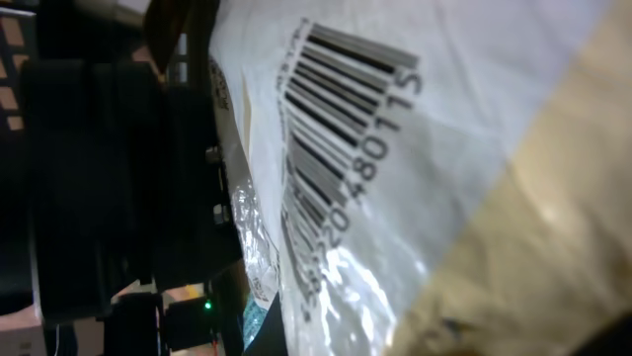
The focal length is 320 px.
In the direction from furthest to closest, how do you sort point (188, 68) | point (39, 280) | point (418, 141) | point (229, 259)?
point (188, 68) → point (229, 259) → point (39, 280) → point (418, 141)

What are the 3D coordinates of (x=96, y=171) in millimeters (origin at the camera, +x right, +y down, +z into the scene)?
(-54, -1, 79)

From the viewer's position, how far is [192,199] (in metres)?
0.10

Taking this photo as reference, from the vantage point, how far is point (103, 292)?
7.8 centimetres

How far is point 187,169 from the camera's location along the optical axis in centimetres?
10.2

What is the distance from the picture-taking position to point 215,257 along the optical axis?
0.10 meters

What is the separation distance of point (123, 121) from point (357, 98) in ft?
0.21

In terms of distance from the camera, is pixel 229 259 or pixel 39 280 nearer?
pixel 39 280

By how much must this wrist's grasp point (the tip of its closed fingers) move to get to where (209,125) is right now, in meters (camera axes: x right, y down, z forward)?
(-0.035, -0.052, 0.013)

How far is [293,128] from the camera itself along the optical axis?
0.234 feet

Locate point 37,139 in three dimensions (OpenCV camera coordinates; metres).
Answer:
(-0.065, -0.009, 0.075)

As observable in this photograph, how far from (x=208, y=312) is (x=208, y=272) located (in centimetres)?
40.8

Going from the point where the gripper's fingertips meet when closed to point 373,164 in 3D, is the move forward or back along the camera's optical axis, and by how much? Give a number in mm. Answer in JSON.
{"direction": "back", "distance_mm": 38}

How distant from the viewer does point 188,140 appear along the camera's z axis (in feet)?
0.34

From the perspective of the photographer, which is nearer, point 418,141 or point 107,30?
point 418,141

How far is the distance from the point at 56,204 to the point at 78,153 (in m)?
0.01

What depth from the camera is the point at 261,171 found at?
0.08m

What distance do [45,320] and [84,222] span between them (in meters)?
0.02

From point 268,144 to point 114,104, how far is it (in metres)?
0.04

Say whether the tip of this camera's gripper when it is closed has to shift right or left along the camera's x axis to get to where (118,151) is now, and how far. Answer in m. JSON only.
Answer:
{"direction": "left", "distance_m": 0.050}

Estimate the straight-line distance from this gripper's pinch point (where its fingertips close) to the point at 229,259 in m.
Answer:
0.03

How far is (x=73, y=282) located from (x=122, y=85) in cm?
5.1

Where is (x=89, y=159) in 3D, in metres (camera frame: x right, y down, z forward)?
(-0.055, -0.004, 0.079)

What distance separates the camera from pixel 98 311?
0.08m

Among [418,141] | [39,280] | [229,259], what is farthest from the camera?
[229,259]

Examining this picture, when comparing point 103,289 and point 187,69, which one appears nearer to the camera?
point 103,289

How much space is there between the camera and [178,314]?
44.4 cm
